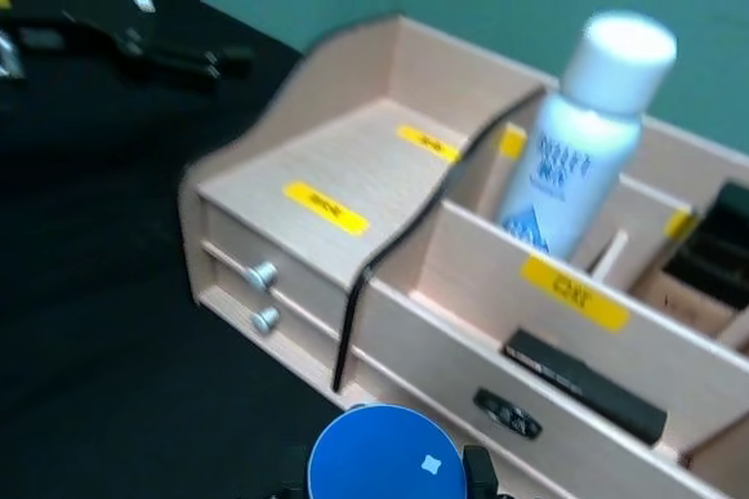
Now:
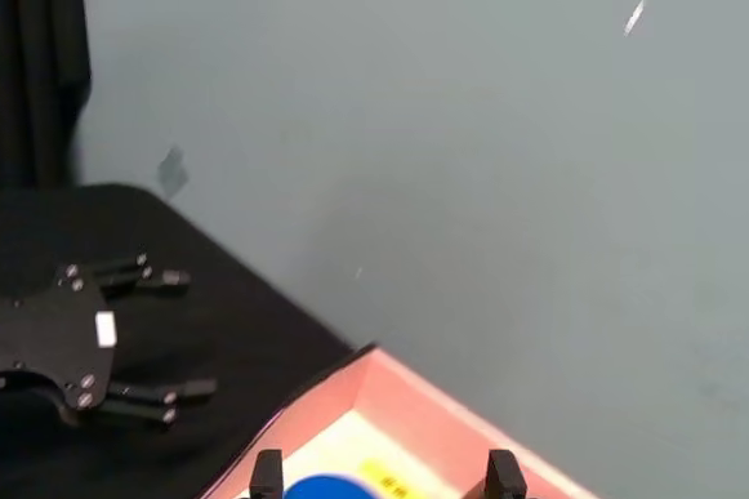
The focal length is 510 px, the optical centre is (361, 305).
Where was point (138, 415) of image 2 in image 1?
[184, 69]
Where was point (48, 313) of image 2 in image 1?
out of view
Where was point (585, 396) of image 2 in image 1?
hidden
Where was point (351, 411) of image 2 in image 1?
[386, 100]
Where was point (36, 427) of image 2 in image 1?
[101, 158]
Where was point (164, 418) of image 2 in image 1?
[208, 70]
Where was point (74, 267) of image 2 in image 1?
out of view
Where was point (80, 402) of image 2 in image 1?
[131, 50]
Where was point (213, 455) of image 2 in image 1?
hidden
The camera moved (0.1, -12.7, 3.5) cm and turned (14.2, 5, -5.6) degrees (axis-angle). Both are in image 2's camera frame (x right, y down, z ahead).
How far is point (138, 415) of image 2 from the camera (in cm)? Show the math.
Match in image 1: (184, 69)
Lens distortion: small
With the camera's turn undone = (184, 69) rotated by (-14.2, -5, 5.6) degrees = (166, 187)
Disparity in y = 187 − 415 = -228 px
Pixels from centre = 187 − 305 = -118 px
Depth = (focal length × move down − pixels from centre × move ahead) / disparity = (510 × (-12.7) − (-118) × 3.5) / (-228) = (-6477 − (-413)) / (-228) = -6064 / (-228) = 26.6 cm
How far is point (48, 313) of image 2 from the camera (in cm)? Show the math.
Match in image 1: out of view, so can't triangulate
Estimated depth ≈ 26.5 cm
